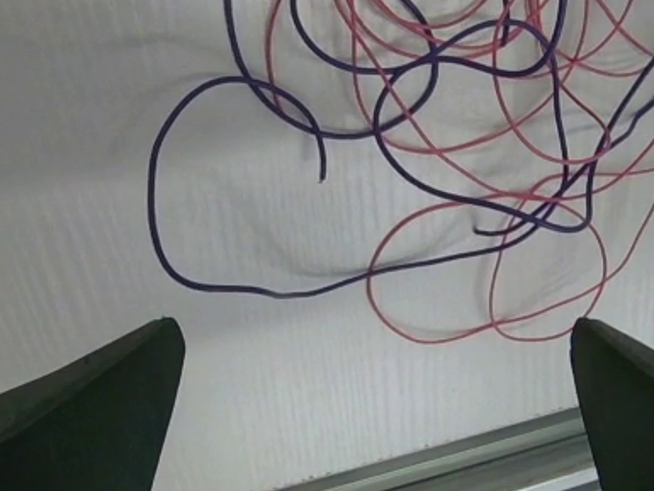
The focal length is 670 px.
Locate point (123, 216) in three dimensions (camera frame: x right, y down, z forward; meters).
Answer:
(-0.065, -0.009, 0.212)

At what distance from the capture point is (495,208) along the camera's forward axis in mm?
243

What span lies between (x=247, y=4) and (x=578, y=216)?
0.478 ft

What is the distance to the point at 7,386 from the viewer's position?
22.6 cm

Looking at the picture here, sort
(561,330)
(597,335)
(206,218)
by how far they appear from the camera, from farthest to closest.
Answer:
1. (561,330)
2. (206,218)
3. (597,335)

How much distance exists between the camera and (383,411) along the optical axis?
0.269 m

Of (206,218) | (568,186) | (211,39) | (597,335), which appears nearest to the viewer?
(597,335)

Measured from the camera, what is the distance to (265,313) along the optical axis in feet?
0.781

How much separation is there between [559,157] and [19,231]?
0.184 meters

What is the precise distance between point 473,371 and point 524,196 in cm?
7.7

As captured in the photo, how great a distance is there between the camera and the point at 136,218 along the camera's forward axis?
0.701ft

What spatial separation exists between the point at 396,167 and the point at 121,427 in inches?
5.44

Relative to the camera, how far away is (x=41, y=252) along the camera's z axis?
0.211m

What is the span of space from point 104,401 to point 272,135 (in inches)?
4.76

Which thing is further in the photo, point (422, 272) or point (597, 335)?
point (422, 272)

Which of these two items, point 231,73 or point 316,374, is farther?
point 316,374

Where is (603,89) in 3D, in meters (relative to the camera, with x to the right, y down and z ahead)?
(0.099, -0.056, 0.234)

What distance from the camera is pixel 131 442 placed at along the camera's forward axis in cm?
12.1

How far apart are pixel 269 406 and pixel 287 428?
1.4 centimetres

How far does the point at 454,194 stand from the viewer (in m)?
0.237

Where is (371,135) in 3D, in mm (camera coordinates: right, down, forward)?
(13, -36, 221)

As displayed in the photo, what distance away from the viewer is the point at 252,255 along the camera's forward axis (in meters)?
0.228

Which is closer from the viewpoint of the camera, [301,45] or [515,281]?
[301,45]
